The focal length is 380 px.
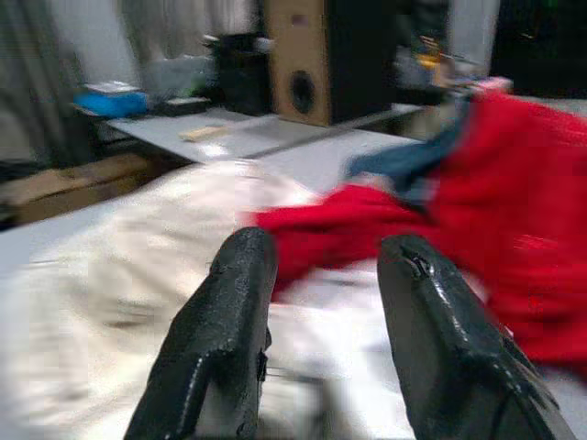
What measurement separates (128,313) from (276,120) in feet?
2.893

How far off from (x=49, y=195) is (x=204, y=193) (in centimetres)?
98.6

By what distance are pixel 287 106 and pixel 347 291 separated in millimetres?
865

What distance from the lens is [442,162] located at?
30.6cm

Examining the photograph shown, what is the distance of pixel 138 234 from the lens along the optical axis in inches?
10.77

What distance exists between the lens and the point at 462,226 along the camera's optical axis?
0.284m

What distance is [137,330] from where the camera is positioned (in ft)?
0.772

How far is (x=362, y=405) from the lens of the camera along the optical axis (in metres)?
0.177

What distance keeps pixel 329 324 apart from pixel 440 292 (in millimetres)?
153

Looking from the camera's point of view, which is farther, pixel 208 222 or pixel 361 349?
pixel 208 222

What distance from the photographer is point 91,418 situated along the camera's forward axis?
193 mm

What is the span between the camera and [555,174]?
0.269 meters

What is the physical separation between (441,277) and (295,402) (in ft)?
0.484

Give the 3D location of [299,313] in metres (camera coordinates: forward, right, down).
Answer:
(0.223, 0.002, 0.055)

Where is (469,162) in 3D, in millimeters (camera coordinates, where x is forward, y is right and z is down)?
(296, 138, -48)

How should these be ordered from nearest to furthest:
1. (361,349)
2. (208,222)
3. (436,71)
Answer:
(361,349) → (208,222) → (436,71)

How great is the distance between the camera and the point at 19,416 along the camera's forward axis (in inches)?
7.59

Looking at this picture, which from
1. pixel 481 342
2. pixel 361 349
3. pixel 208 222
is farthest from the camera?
pixel 208 222

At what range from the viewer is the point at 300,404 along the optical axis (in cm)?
19.0

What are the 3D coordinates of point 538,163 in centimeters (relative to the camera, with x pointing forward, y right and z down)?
(27.5, 18.1, -4.4)

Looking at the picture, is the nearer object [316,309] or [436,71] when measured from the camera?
[316,309]

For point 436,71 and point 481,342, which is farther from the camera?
point 436,71

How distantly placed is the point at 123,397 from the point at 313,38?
85.2 cm
